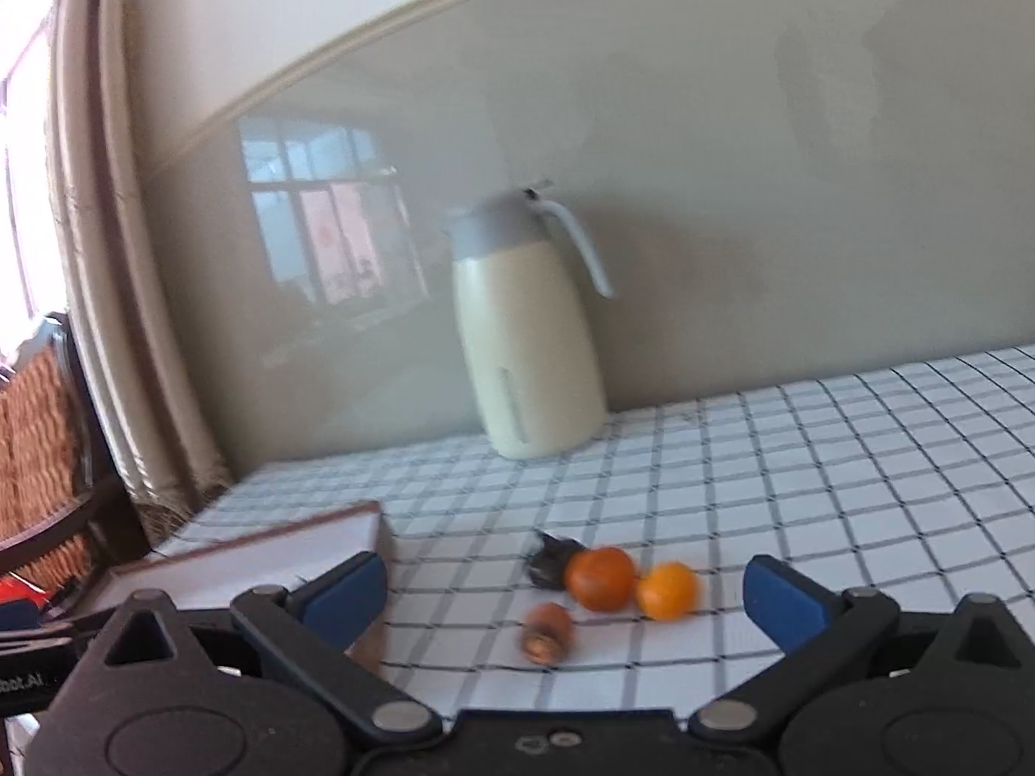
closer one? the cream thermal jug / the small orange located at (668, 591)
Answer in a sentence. When the cream thermal jug and the small orange located at (668, 591) are compared by distance to the camera, the closer is the small orange.
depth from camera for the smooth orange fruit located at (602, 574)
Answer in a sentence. From the viewpoint of this photo, the smooth orange fruit located at (602, 574) is 322 mm away.
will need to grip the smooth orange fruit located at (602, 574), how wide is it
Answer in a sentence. For the smooth orange fruit located at (602, 574), the width is 44 mm.
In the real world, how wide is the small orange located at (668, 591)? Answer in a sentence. To grasp the small orange located at (668, 591), the gripper must open about 37 mm.
